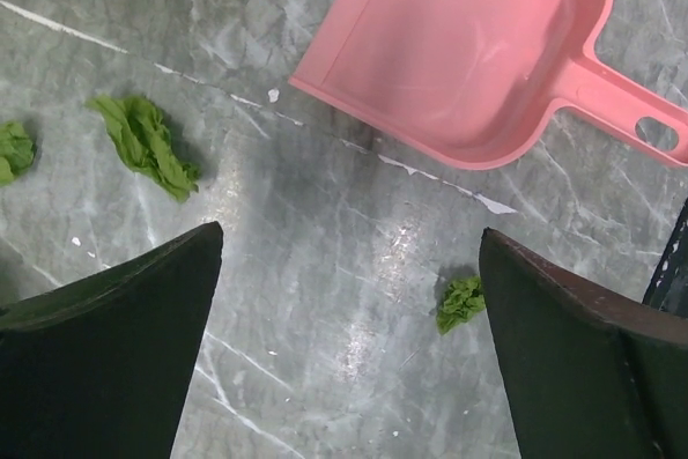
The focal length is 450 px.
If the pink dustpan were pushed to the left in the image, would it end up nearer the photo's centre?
yes
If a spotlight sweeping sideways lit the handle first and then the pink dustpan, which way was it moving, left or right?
left
